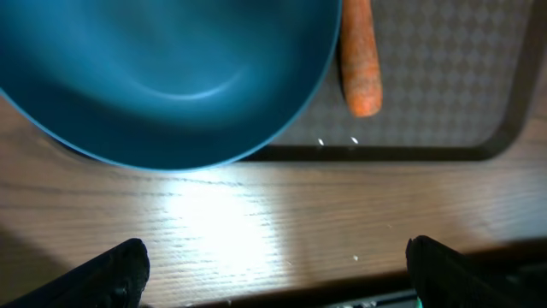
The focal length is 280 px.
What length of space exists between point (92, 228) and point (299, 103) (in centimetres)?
19.2

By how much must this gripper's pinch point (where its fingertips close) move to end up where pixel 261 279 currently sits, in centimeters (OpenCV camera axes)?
(-1.2, 8.5, 16.8)

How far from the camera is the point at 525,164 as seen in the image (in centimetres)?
28.8

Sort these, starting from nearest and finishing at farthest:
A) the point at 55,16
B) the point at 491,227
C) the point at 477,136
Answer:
the point at 55,16, the point at 477,136, the point at 491,227

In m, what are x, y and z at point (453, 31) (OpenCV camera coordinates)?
(0.152, -0.105, 0.235)

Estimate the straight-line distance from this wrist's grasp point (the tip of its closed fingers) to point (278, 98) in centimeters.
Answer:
12.4

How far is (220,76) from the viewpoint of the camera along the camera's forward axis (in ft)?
0.682

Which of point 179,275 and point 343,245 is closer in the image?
point 179,275

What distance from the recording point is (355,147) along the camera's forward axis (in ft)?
0.810

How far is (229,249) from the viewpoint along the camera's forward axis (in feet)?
0.816

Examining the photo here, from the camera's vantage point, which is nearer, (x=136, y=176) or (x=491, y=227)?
(x=136, y=176)

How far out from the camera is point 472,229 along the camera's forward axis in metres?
0.297

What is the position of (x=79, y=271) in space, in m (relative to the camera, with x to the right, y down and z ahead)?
(-0.049, 0.029, 0.068)

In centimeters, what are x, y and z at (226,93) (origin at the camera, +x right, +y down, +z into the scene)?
(-3.8, -4.6, 21.1)

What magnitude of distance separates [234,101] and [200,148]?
46 millimetres

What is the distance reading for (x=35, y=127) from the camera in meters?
0.196

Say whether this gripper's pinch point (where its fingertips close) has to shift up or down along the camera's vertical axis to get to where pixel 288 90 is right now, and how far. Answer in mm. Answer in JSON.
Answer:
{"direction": "up", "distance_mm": 78}

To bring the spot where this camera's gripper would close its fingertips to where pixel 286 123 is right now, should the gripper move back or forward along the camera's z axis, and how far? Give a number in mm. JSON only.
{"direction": "forward", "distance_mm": 81}

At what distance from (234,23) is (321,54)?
7.1 centimetres

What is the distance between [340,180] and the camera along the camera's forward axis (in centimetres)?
25.2

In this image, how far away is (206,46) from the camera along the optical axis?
0.661 feet

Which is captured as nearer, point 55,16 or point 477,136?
point 55,16

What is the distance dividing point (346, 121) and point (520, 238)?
26.2 cm

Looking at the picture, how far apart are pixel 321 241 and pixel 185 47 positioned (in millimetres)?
205

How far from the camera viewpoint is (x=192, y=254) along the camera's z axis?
243mm

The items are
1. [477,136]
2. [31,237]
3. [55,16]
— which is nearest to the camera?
[55,16]

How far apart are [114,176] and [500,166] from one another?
1.194 ft
